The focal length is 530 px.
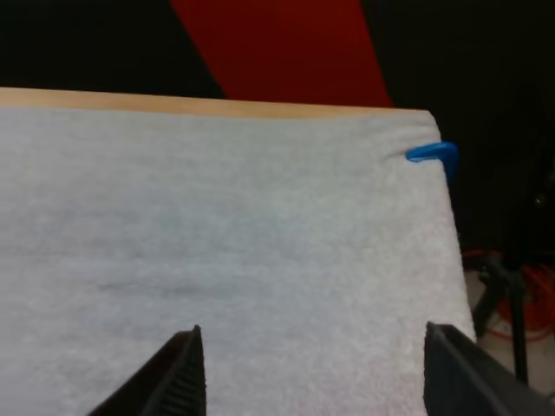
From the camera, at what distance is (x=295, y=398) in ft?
1.331

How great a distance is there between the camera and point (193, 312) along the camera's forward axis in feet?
1.472

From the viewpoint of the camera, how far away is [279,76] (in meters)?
0.944

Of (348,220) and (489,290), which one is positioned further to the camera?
(489,290)

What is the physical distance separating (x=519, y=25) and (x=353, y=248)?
1.844ft

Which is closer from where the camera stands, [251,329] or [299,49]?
[251,329]

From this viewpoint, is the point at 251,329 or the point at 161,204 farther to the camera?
the point at 161,204

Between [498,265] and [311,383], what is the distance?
0.667m

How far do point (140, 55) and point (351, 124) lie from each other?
49.6 cm

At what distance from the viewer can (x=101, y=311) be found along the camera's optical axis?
447 millimetres

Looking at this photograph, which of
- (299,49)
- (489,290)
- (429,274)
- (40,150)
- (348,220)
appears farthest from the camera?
(489,290)

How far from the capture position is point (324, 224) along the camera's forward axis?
511 mm

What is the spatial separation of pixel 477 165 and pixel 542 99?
18.6cm

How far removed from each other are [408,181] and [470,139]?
54.5 cm

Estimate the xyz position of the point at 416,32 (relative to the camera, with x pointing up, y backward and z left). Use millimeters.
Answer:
(296, -854, -213)

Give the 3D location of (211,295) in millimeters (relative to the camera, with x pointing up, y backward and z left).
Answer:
(-69, -459, 63)

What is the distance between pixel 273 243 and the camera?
49.5cm

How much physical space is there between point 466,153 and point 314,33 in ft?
1.336

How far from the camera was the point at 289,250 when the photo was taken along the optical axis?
491 millimetres

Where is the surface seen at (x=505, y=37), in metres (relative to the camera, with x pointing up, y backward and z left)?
(0.286, -0.852, -0.354)

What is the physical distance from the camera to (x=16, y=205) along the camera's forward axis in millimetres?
516

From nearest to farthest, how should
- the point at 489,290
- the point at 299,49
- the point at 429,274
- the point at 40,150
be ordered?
1. the point at 429,274
2. the point at 40,150
3. the point at 299,49
4. the point at 489,290

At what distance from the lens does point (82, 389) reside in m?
0.406
